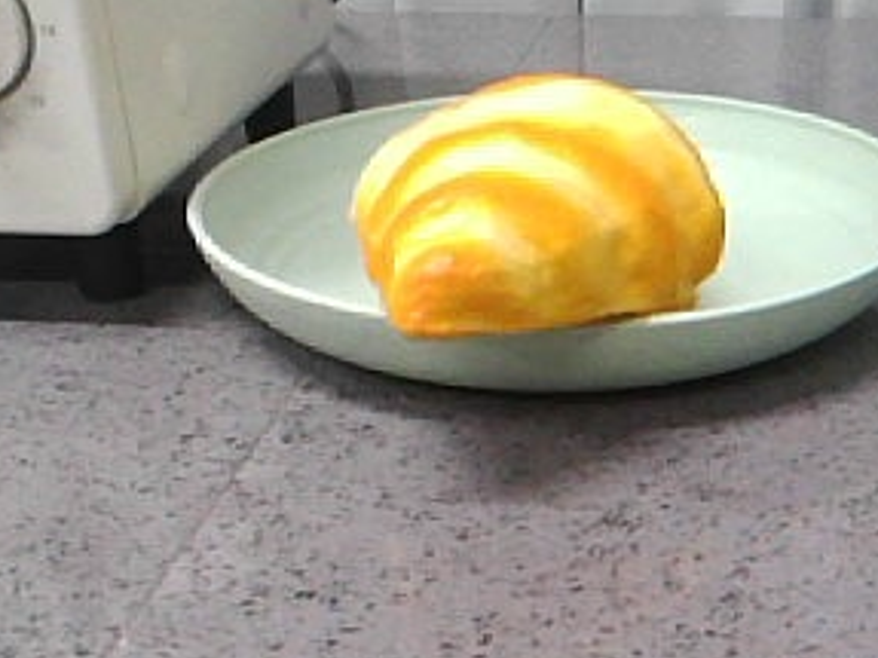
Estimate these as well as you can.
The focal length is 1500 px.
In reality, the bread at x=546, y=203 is 8 centimeters wide.
